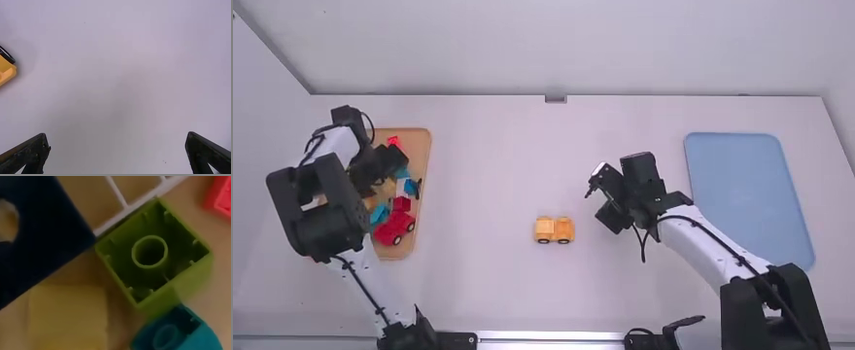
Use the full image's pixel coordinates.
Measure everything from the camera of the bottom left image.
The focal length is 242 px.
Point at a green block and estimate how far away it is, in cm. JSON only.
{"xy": [154, 254], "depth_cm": 9.4}
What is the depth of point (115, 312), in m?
0.116
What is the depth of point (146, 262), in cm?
9.6
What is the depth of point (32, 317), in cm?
9.8
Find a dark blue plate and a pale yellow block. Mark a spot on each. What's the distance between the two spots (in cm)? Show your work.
Dark blue plate: pixel (21, 279), depth ≈ 5.6 cm
Pale yellow block: pixel (68, 341), depth ≈ 9.8 cm
Difference in the image plane ≈ 2.2 cm
Depth difference = 9.8 - 5.6 = 4.2 cm
Distance = sqrt(difference in the image plane^2 + depth difference^2) = sqrt(2.2^2 + 4.2^2) = 4.7 cm
